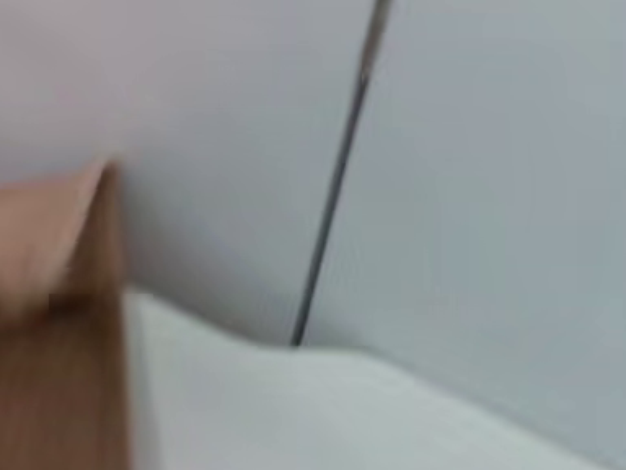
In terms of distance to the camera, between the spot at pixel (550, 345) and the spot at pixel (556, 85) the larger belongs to the spot at pixel (550, 345).
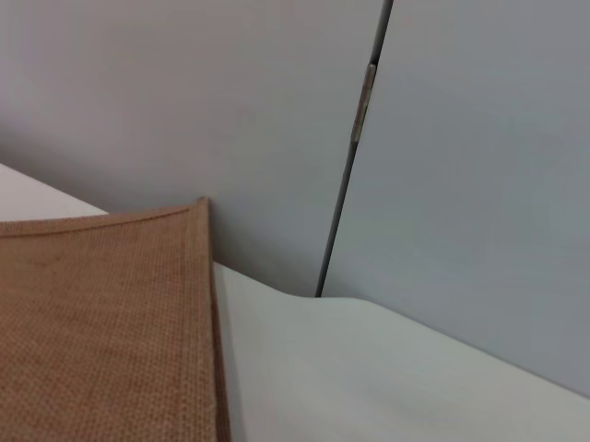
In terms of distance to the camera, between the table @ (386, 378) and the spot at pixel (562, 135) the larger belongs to the table @ (386, 378).
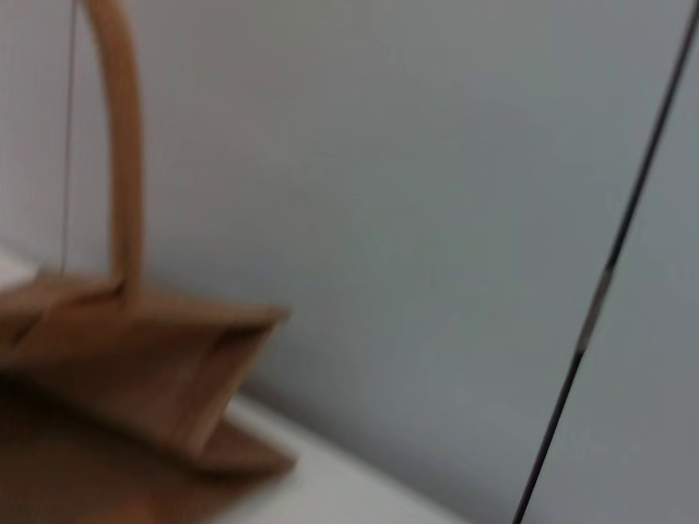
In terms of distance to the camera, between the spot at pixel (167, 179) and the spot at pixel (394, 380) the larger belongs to the spot at pixel (167, 179).
